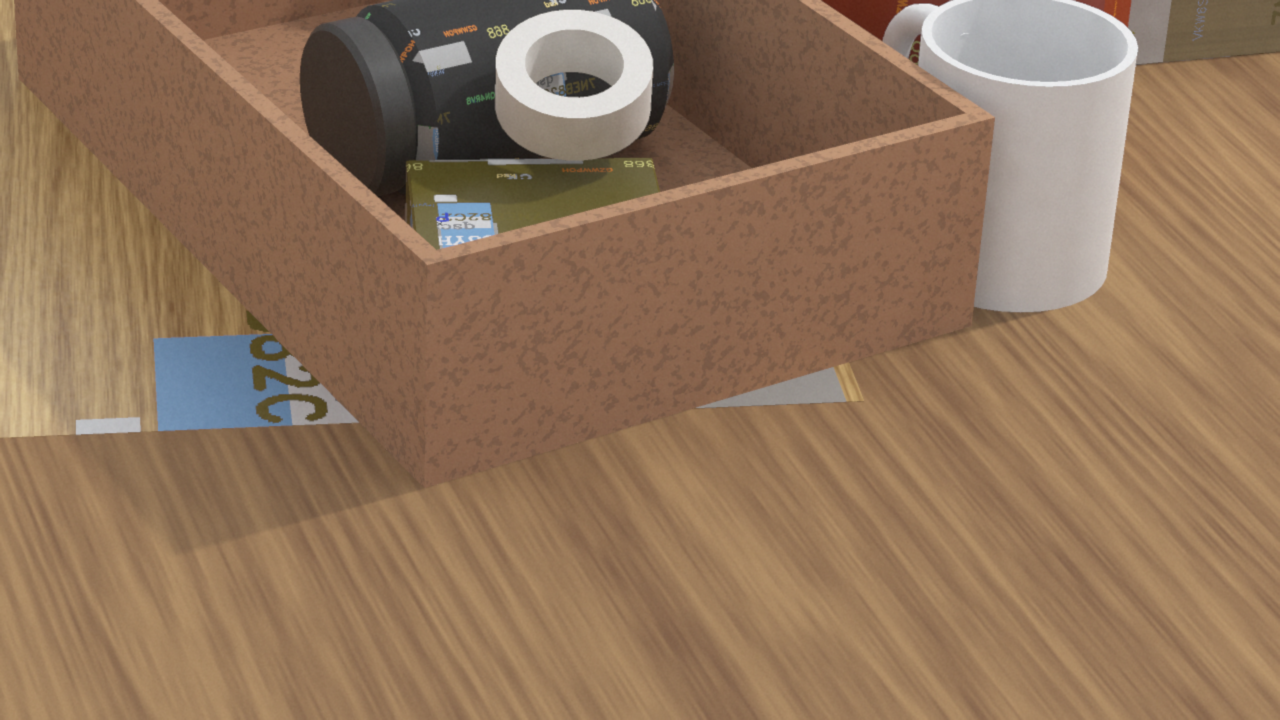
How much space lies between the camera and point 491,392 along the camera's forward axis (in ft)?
3.137

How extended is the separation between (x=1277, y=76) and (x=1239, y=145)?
0.204 feet

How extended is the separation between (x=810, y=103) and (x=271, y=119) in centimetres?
19.6

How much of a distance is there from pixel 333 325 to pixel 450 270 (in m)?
0.074

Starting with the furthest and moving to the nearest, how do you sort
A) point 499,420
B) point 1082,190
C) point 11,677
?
point 1082,190 > point 499,420 > point 11,677

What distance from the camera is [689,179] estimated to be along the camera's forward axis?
1.125m

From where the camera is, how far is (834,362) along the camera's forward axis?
3.372ft

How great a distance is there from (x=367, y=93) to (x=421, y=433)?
0.155 meters

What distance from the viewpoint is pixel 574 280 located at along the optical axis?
953mm

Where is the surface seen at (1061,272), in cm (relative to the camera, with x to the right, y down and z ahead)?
(13.6, -2.8, 105.9)

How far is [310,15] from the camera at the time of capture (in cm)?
122.0

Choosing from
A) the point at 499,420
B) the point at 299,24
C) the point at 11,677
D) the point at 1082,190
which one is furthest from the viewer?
the point at 299,24

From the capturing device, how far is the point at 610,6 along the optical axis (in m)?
1.102

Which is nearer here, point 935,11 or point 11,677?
point 11,677

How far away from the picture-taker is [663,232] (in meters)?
0.963

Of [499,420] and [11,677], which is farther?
[499,420]

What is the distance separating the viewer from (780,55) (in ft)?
3.610

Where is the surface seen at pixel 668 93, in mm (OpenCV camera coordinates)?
(10, -91, 1117)

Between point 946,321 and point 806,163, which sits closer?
point 806,163

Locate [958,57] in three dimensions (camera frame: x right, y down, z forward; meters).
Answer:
(0.105, -0.100, 1.082)

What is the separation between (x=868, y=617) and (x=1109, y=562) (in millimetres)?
78

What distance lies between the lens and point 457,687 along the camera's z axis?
0.878 m

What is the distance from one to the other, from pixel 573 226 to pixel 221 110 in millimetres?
141
